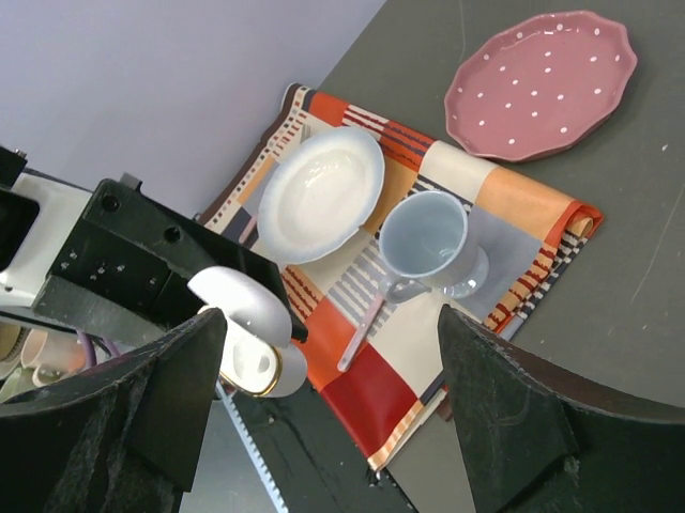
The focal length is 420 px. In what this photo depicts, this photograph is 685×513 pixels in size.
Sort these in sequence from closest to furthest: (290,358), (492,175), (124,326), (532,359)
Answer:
(532,359) → (290,358) → (124,326) → (492,175)

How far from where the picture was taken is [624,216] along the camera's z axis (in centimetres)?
37.8

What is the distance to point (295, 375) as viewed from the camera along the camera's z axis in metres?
0.172

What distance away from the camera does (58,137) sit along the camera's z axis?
60.5cm

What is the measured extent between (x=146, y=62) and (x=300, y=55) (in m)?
0.259

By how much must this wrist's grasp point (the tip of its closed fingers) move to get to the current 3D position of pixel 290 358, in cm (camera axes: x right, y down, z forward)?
(-1.7, 2.0, 2.1)

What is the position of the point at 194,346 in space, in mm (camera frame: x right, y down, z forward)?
(-41, 24, 116)

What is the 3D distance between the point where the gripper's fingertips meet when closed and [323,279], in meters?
0.399

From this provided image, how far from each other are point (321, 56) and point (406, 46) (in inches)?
7.45

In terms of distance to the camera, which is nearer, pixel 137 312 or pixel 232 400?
pixel 137 312

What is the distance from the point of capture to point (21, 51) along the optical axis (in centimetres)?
53.4

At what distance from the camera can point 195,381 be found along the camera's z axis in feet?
0.384

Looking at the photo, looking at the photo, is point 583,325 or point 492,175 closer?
point 583,325

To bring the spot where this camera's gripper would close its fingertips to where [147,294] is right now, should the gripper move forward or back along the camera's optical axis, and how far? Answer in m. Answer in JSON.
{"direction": "forward", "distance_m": 0.077}

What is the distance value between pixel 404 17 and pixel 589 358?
1.905 ft

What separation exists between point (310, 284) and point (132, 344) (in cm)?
36.4

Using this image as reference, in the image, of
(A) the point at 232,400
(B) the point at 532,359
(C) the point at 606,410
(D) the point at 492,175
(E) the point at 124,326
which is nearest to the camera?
(C) the point at 606,410

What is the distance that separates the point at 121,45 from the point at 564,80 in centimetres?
58.3

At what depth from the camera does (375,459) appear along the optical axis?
411 millimetres

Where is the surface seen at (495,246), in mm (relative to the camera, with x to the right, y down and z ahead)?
(157, -14, 431)

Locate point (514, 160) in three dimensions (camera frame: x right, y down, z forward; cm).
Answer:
(18.1, -10.5, 44.0)

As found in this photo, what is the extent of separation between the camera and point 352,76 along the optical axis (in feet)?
2.250

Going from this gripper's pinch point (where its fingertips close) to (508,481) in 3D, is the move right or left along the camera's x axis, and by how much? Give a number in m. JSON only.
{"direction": "right", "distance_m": 0.040}

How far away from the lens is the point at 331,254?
1.823 feet

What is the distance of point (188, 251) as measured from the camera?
0.200 m

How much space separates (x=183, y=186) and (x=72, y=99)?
211mm

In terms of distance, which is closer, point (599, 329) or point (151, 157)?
point (599, 329)
